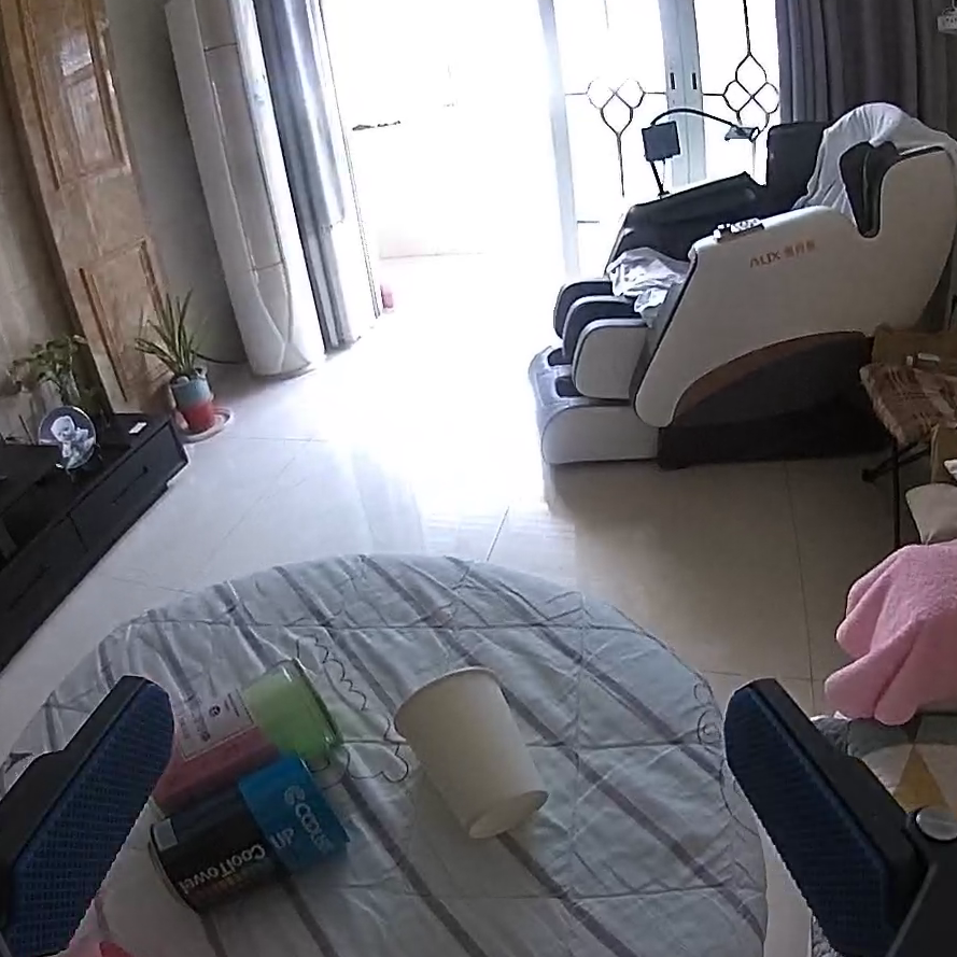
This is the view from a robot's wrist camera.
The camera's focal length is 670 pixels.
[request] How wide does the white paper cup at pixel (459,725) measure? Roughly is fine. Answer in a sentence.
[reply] Edge to edge, the white paper cup at pixel (459,725) spans 58 millimetres.
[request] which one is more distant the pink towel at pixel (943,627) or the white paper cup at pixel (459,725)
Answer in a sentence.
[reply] Looking at the pink towel at pixel (943,627) and the white paper cup at pixel (459,725), the one further back is the pink towel.
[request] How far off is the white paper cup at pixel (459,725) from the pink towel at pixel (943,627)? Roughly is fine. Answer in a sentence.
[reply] The estimated distance from the white paper cup at pixel (459,725) to the pink towel at pixel (943,627) is 611 millimetres.
